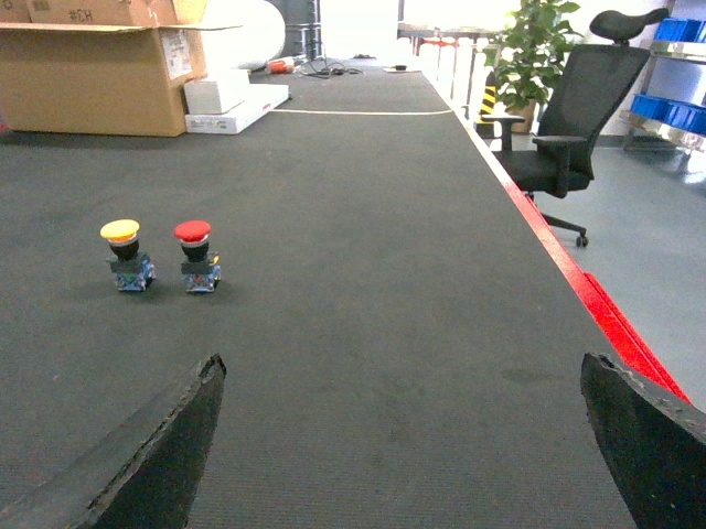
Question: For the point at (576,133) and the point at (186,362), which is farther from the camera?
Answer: The point at (576,133) is the more distant one.

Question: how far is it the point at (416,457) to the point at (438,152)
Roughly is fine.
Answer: Roughly 0.83 m in a straight line.

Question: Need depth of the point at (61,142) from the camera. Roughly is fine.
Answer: That's 1.07 m.

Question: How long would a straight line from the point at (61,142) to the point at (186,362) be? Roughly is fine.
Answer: Close to 0.96 m.

